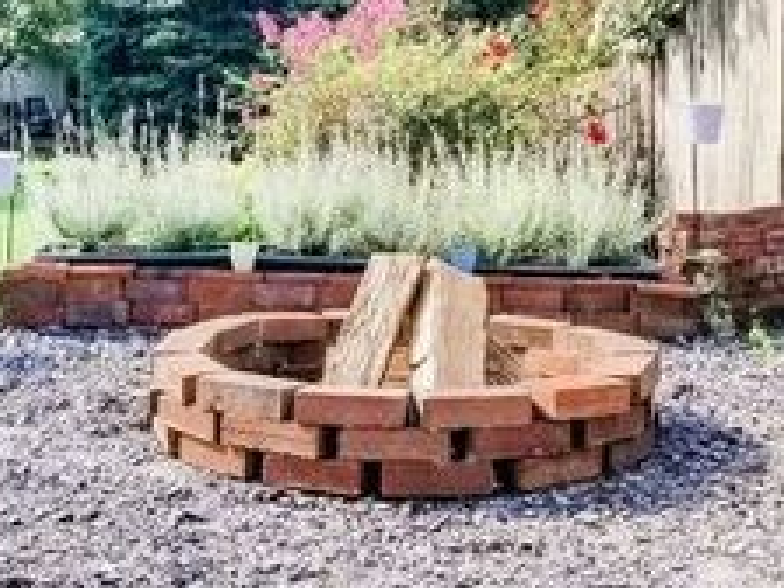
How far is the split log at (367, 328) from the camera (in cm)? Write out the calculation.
Edge pixels: (399, 253), (346, 387)
Physical size ≈ 37.9 cm
Size in the image = √((399 − 346)² + (387 − 253)²) = 144 px
Focal length ≈ 1530 px
Depth = focal length × physical size / size in the image = 1530 × 37.9 / 144 = 402.7 cm
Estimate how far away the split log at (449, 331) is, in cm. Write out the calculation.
Edge pixels: (439, 259), (435, 395)
Physical size ≈ 34.6 cm
Size in the image = √((439 − 435)² + (395 − 259)²) = 136 px
Depth = focal length × physical size / size in the image = 1530 × 34.6 / 136 = 389.2 cm
